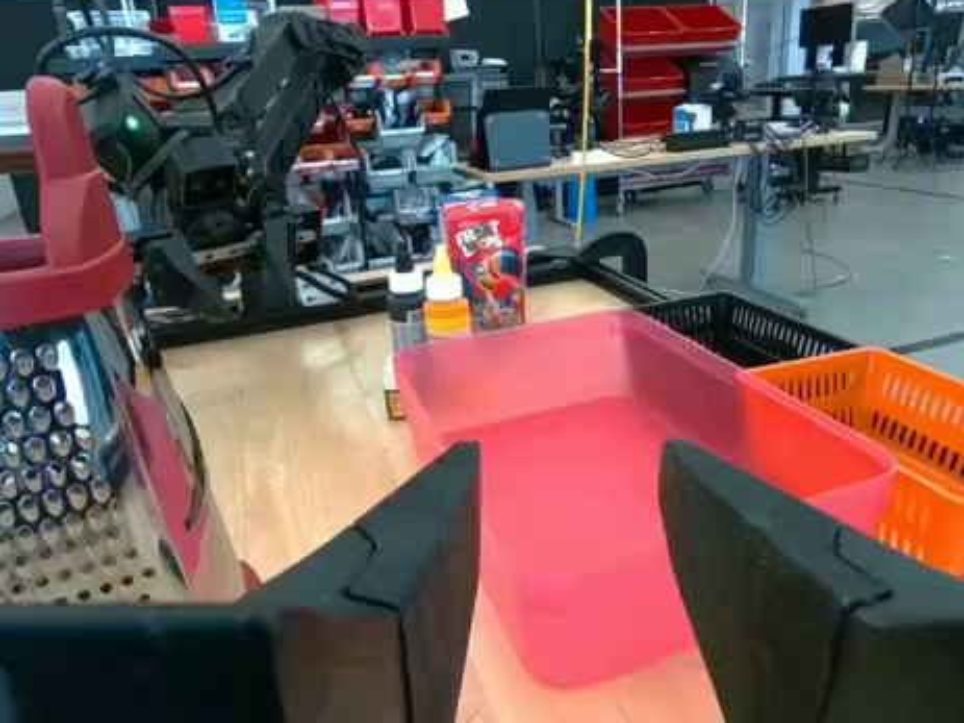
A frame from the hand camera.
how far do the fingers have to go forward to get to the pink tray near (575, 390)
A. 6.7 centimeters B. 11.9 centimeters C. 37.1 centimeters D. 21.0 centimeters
C.
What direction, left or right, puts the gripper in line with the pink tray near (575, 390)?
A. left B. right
B.
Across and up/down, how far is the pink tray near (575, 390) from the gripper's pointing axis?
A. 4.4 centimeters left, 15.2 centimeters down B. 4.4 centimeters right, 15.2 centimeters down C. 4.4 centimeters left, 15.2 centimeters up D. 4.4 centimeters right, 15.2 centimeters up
B.
